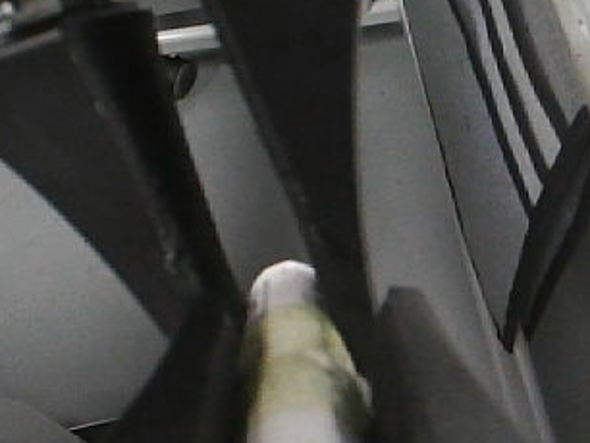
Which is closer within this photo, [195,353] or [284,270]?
[195,353]

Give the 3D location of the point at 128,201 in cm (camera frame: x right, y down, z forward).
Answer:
(-2.3, -0.3, 13.1)

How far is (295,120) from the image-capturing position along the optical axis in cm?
13.0

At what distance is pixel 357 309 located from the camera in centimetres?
14.0

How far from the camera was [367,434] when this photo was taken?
0.101 metres

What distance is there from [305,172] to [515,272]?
0.453 metres

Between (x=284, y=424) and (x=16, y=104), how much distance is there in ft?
0.189

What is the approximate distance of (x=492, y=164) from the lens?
0.572 metres

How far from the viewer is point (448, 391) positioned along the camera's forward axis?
0.092 m

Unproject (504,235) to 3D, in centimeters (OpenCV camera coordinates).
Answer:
(12.7, 0.8, 58.0)

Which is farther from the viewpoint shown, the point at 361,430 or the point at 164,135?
the point at 164,135

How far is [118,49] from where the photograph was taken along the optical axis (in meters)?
0.133

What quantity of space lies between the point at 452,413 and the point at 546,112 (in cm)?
38.2

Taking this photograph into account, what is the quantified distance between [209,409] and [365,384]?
2.8 cm

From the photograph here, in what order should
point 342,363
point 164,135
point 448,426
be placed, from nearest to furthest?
point 448,426
point 342,363
point 164,135

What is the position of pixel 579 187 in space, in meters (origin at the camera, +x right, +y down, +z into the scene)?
(0.137, -0.017, 0.458)

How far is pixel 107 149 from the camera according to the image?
12.8cm

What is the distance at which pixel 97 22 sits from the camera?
127 mm

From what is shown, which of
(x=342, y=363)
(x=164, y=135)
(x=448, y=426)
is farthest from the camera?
(x=164, y=135)

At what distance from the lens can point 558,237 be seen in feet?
1.673

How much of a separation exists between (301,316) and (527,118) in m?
0.373

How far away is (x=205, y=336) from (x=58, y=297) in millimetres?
1164

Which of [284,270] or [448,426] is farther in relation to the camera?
[284,270]
